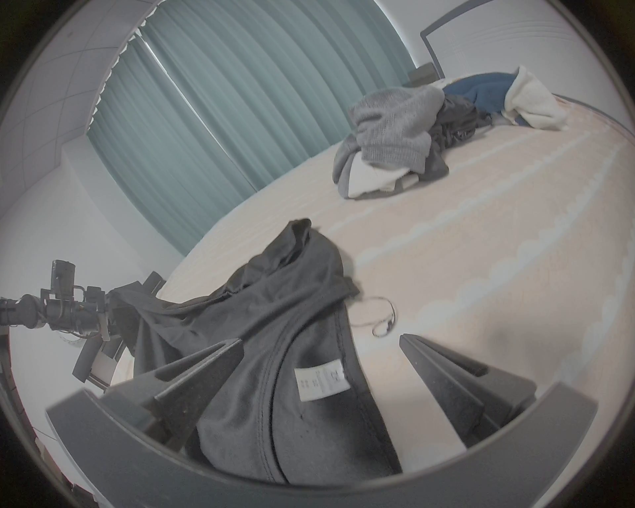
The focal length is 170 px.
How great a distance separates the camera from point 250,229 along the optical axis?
460 millimetres

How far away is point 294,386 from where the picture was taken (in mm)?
98

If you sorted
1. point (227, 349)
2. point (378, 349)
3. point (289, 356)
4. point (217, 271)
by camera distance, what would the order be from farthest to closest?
point (217, 271) > point (289, 356) > point (378, 349) > point (227, 349)

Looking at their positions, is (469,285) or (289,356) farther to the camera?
(289,356)

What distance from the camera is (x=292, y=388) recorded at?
9.8cm

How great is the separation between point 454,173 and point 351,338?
0.752ft

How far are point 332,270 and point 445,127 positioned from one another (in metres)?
0.300

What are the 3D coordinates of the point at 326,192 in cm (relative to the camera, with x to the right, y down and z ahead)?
(2.0, -12.8, 34.2)

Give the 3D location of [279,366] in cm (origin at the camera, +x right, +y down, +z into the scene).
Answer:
(-2.8, 8.4, 11.4)

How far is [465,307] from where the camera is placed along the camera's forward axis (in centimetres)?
8.1

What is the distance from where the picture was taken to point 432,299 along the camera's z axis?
0.321 ft

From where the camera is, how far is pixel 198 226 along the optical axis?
1773mm

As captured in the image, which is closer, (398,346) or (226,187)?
(398,346)

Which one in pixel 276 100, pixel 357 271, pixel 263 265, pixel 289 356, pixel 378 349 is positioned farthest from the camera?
pixel 276 100

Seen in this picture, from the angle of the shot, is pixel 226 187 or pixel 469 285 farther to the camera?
pixel 226 187

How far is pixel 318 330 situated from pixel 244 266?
17.0cm

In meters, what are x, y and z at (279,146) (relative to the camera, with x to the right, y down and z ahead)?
(-0.302, -0.880, 1.237)

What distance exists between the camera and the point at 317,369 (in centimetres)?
10.3

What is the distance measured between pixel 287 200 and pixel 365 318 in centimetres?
41.9

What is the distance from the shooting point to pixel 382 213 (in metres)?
0.192

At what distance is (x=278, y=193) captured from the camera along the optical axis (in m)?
0.638

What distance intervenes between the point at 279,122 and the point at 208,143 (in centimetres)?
67.7

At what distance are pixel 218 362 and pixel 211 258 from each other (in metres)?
0.528
